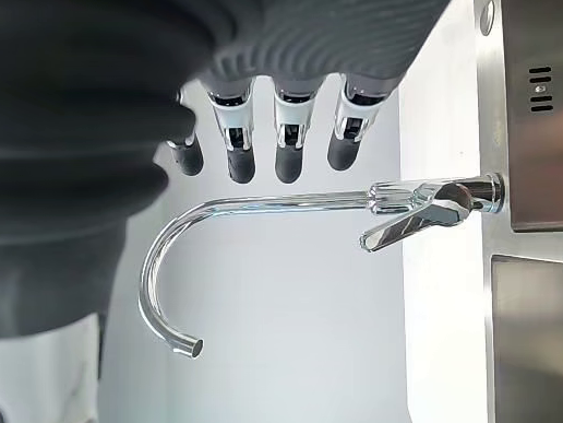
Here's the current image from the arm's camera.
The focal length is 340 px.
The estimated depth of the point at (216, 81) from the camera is 106 mm.
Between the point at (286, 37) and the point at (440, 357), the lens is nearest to the point at (286, 37).
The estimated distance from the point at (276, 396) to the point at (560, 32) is 1460 mm.
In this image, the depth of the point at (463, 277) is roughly 515 mm.
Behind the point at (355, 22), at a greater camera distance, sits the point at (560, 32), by 298 mm.
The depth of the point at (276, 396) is 1428 mm.
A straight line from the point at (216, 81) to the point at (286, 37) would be 36 mm long.
